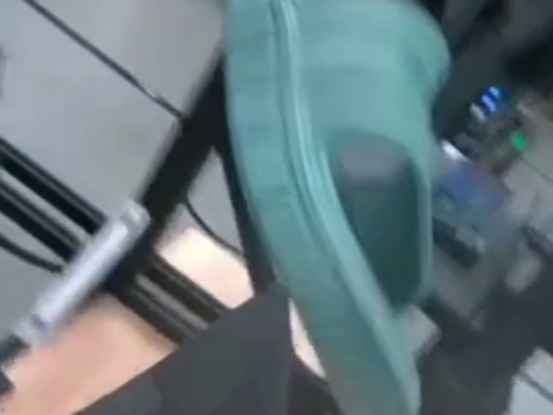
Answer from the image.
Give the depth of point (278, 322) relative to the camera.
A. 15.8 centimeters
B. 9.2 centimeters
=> B. 9.2 centimeters
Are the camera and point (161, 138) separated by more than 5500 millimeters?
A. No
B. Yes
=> A. No
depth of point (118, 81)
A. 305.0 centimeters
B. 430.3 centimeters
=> A. 305.0 centimeters
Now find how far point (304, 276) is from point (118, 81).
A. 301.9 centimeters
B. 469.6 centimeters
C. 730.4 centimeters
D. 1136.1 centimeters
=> A. 301.9 centimeters
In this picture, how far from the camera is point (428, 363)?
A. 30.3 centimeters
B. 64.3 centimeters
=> B. 64.3 centimeters
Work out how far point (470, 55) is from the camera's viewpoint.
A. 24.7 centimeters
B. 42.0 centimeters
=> A. 24.7 centimeters
